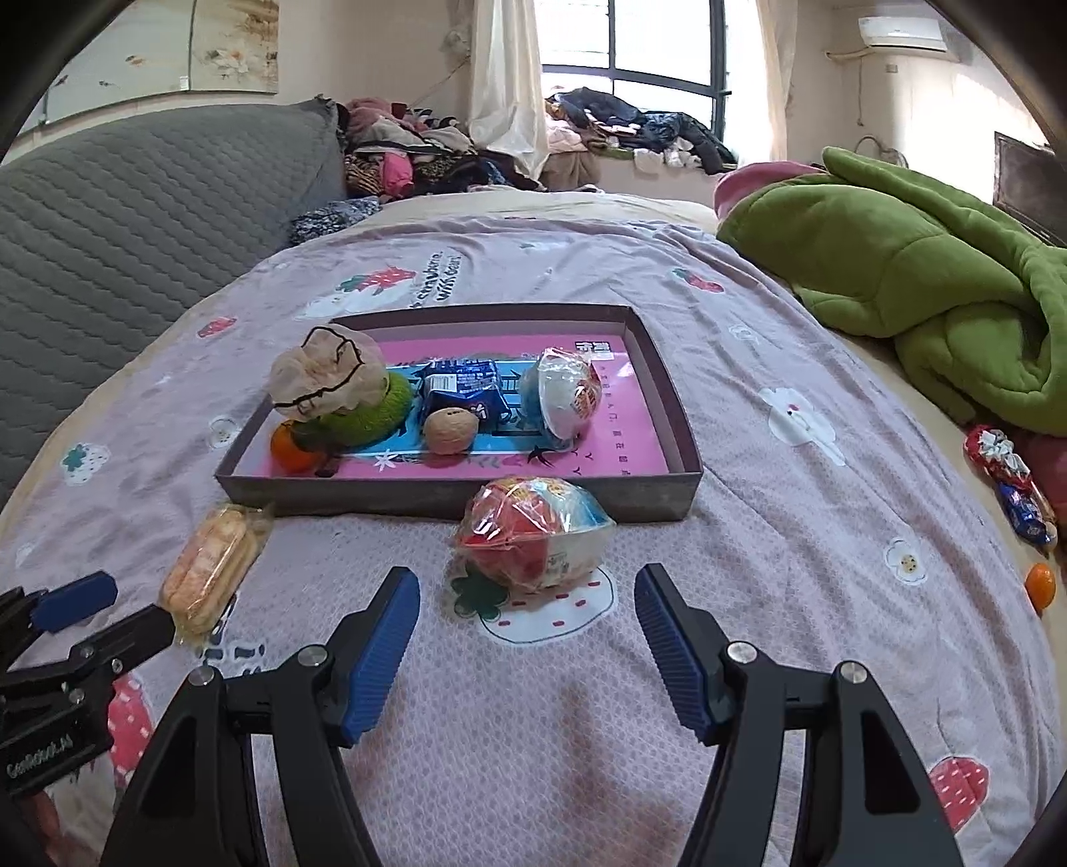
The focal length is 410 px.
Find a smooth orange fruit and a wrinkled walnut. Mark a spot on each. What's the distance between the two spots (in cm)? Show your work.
Smooth orange fruit: at (291, 451), depth: about 23.4 cm
Wrinkled walnut: at (452, 431), depth: about 24.1 cm
Gap in the image plane: about 10.9 cm
Depth gap = 24.1 - 23.4 = 0.7 cm
Total distance = sqrt(gap in the image plane^2 + depth gap^2) = sqrt(10.9^2 + 0.7^2) = 10.9 cm
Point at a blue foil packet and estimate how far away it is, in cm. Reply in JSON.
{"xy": [461, 391], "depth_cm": 26.6}
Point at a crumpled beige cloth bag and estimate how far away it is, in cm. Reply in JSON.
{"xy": [327, 384], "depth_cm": 23.6}
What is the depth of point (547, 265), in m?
0.526
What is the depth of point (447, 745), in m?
0.128
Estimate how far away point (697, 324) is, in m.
0.395
